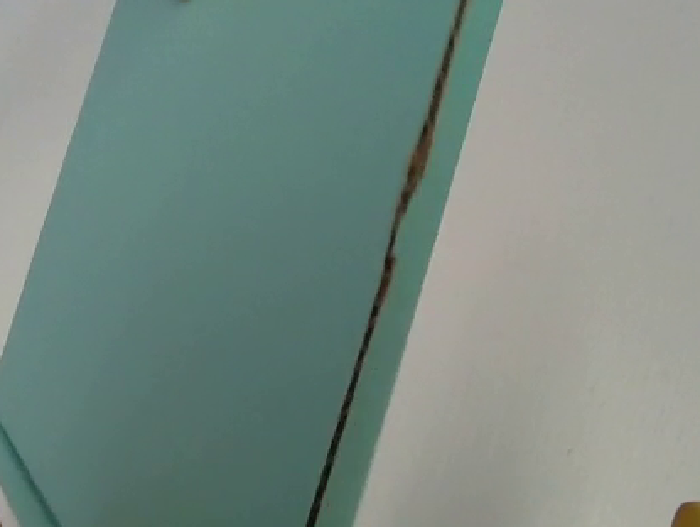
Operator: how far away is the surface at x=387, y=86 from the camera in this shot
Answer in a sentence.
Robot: The surface at x=387, y=86 sits about 0.087 m away.
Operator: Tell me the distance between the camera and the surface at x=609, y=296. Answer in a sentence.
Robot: The surface at x=609, y=296 sits about 0.236 m away.
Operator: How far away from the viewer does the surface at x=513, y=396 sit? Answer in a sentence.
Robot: That's 0.232 m.
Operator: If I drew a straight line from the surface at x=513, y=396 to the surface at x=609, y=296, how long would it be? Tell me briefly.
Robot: Roughly 0.049 m in a straight line.
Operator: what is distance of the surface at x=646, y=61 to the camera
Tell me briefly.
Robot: Estimated at 0.273 m.
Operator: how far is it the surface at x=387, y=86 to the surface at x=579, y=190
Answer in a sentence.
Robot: That's roughly 0.190 m.
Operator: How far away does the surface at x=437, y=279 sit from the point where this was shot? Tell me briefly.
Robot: Around 0.261 m.
